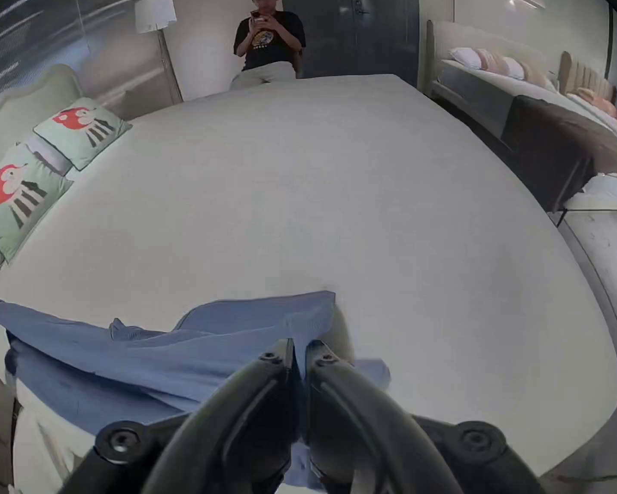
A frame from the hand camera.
The z-distance from the camera to the spot at pixel x=389, y=268 is 29.5 centimeters.
Comparing the spot at pixel x=517, y=286 and the spot at pixel x=438, y=106, the smaller distance from the camera belongs to the spot at pixel x=517, y=286.
In this image, the depth of the spot at pixel x=388, y=60 is roughly 212.6 centimeters.
Measured in 3D, the distance from the spot at pixel x=229, y=65 to the spot at pixel x=378, y=159 is 260.2 centimeters.
